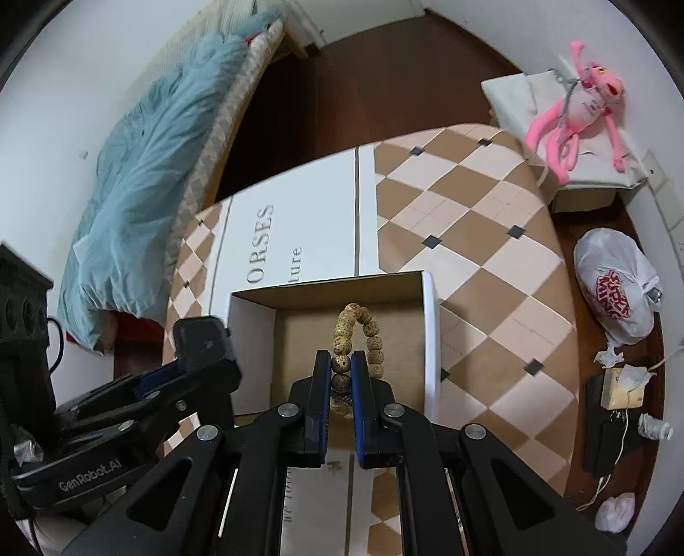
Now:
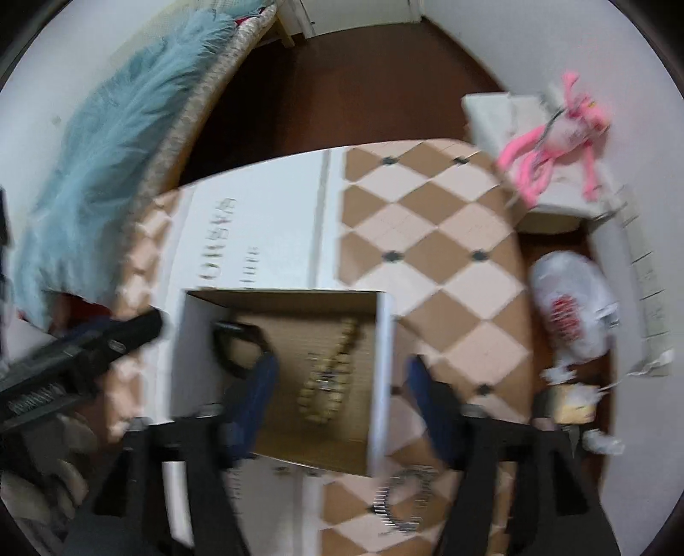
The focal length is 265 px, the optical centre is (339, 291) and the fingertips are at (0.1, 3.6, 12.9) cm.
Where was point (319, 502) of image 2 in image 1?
[371, 496]
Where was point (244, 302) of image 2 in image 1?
[289, 299]
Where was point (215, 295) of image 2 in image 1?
[261, 294]
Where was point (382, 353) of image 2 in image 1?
[431, 333]
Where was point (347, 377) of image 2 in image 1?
[395, 364]
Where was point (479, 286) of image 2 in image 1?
[518, 262]
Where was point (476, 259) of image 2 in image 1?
[511, 236]
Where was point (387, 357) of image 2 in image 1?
[435, 338]
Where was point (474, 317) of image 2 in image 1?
[516, 294]
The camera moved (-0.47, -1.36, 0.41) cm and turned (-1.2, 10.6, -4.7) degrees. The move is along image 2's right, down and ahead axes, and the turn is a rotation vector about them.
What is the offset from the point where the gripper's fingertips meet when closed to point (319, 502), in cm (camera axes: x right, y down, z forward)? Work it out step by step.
In image 1: (371, 496)
Lens distortion: too large to triangulate
Depth ~ 19.3 cm
Right of the camera ~ -2.0 cm
Down from the camera ~ 20.3 cm
From the fingertips = (right, down, depth) - fingertips = (-2.0, 20.3, 19.3) - (0.1, 3.6, 12.9) = (-2.1, 16.7, 6.4) cm
Would the fingertips close on that exact spot? no
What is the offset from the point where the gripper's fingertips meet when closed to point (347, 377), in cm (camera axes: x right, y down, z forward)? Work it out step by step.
In image 1: (395, 364)
Lens distortion: small
Without the rotation = (395, 364) rotated by (1.2, -10.6, 4.7) degrees = (339, 359)
Parallax in y = 359 - 377 = -18 px
Pixels from centre = 359 - 291 = 68 px
Depth = (focal length * move down - pixels from centre * move ahead) / parallax = (265 * (-1.36) - 68 * 0.41) / (-18) = (-360.4 - 27.88) / (-18) = -388.28 / (-18) = 21.6 cm
Right of the camera ~ 0.7 cm
Down from the camera ~ 7.3 cm
From the fingertips = (right, down, depth) - fingertips = (0.7, 7.3, 21.6) - (0.1, 3.6, 12.9) = (0.6, 3.7, 8.7) cm
Would the fingertips close on that exact spot? no
